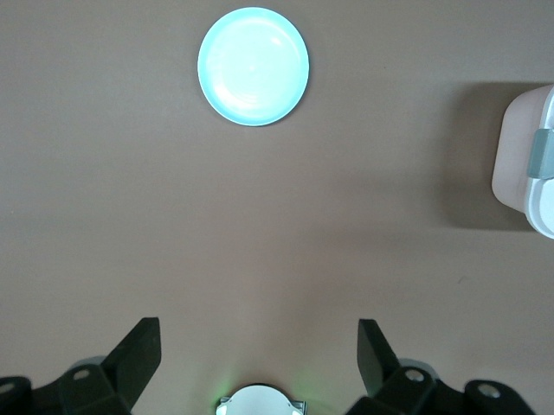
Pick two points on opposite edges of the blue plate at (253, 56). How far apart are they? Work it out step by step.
Physical size ≈ 18.5 cm
Edges: (197, 67), (308, 67)
Size in the image = 308 - 197 = 111 px
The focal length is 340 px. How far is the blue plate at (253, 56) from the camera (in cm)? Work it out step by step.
Distance = focal length · physical size / size in the image = 340 · 18.5 / 111 = 56.7 cm
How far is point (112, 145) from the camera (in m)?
0.612
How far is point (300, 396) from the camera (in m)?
0.725
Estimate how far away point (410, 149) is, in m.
0.594
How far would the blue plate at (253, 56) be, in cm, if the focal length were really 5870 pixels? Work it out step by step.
Distance = focal length · physical size / size in the image = 5870 · 18.5 / 111 = 978.3 cm
